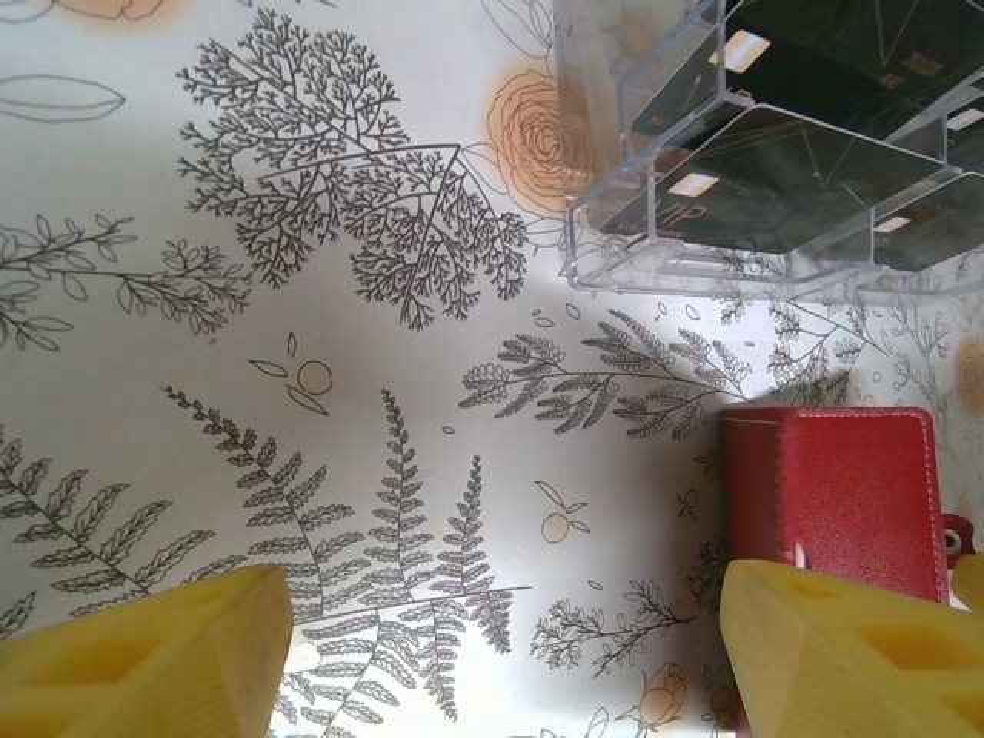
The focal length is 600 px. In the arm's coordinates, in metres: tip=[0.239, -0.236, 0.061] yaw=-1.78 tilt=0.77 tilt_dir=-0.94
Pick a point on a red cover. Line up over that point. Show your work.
Red cover: pixel (855, 498)
Going straight down, the gripper lands at: (391, 541)
Error right in the image ~ 0.149 m
Error up in the image ~ 0.001 m
Image right, in the arm's axes = (cos(yaw), sin(yaw)) = (cos(-1.78), sin(-1.78)) = (-0.208, -0.978)
Image up, in the arm's axes = (-sin(yaw), cos(yaw)) = (0.978, -0.208)
Move = error right * image right + error up * image up = 0.149 * (-0.208, -0.978) + 0.001 * (0.978, -0.208) = (-0.030, -0.146) m
Target = tip + move = (0.239, -0.236) + (-0.030, -0.146) = (0.209, -0.382) m
Distance to move = sqrt((-0.030)**2 + (-0.146)**2) = 0.149 m
Already lined up (within 0.02 m)? 0.149 >= 0.02, so no
